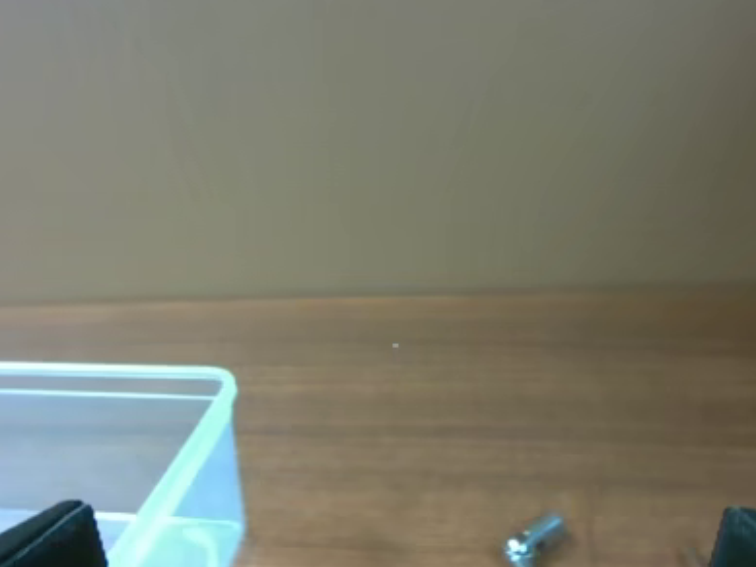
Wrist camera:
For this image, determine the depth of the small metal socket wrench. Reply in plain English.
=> Looks like 0.324 metres.
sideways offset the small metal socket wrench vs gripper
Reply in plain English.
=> 0.063 metres to the right, more or less.
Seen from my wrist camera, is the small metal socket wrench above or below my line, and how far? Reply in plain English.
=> About 0.174 metres down.
